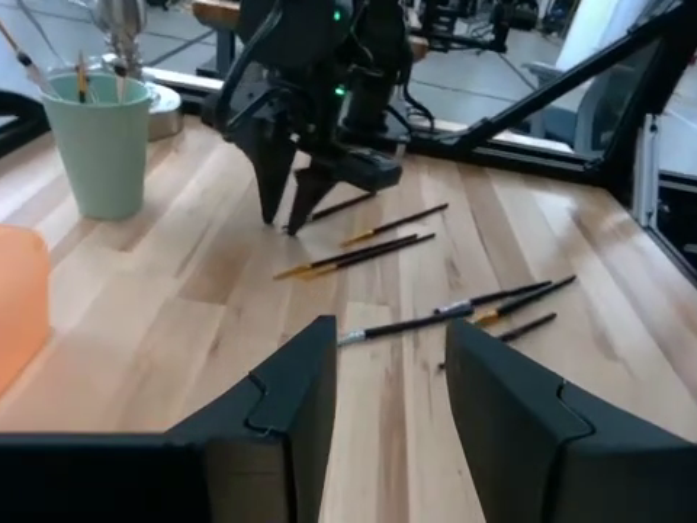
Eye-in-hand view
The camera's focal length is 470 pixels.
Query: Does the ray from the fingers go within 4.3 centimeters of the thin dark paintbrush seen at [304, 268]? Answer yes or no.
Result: No
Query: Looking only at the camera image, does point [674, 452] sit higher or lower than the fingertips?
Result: Lower
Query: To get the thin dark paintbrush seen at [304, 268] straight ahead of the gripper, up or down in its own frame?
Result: Down
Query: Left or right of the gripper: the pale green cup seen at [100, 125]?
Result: Left
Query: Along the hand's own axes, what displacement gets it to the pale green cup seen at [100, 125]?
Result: Left 0.206 meters, then up 0.035 meters, then forward 0.284 meters
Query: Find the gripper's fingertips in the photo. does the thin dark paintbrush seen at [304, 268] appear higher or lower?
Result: Higher
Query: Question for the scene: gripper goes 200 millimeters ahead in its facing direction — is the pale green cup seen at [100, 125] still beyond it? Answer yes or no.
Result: Yes
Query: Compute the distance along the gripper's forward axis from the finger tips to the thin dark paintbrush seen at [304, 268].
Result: 0.288 meters
